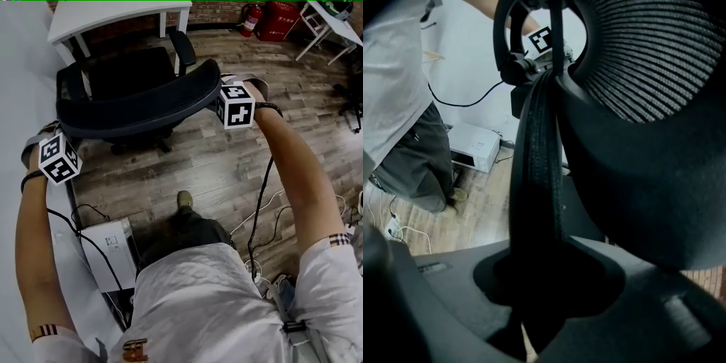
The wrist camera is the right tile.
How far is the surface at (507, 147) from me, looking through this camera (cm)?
It's roughly 121.2 centimeters from the lens.

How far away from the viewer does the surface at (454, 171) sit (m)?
I'd estimate 0.899 meters.

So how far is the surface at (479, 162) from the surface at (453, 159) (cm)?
About 33.9 centimeters, straight-line.

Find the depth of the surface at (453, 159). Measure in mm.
Close to 881 millimeters.

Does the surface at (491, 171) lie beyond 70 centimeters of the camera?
Yes

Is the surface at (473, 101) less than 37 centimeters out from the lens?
No

